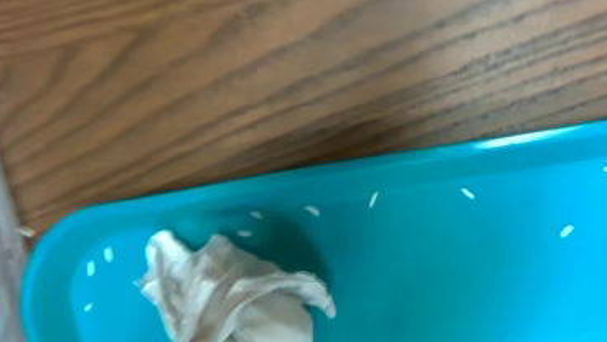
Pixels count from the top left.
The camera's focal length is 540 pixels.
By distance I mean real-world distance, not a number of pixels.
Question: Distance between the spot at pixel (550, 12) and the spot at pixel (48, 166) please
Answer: Somewhere around 225 mm.

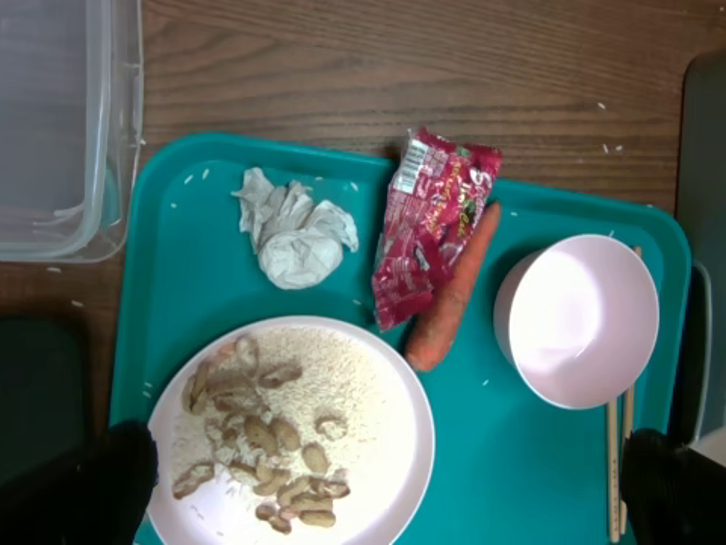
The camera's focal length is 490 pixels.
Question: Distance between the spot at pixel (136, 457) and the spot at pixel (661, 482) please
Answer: Somewhere around 92 mm.

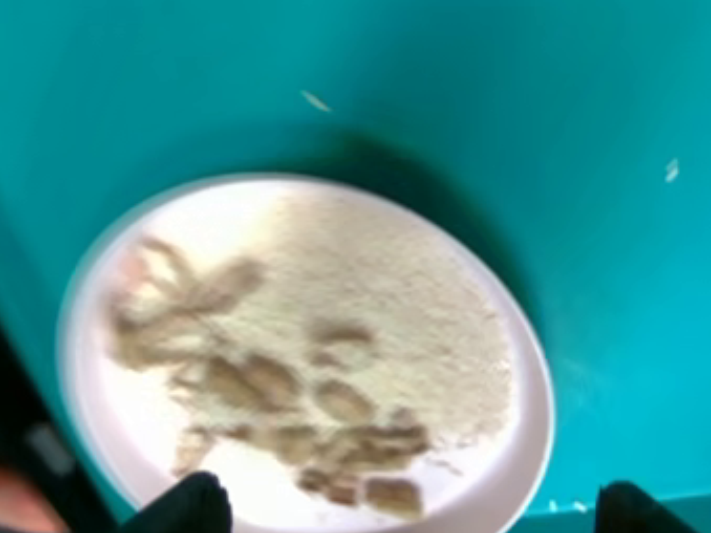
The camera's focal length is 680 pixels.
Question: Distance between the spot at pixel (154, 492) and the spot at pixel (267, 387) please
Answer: Somewhere around 83 mm.

